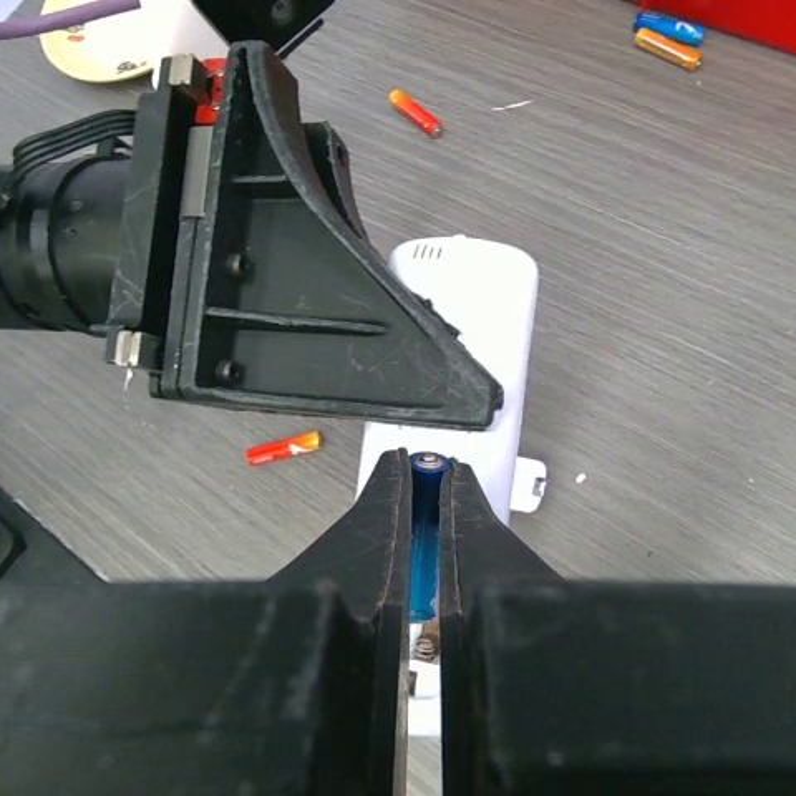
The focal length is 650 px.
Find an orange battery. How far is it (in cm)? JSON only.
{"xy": [687, 57], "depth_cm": 38.2}
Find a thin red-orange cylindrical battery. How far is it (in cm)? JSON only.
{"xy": [425, 120], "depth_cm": 40.2}
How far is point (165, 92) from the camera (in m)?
0.174
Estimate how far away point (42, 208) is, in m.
0.190
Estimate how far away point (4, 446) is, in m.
0.395
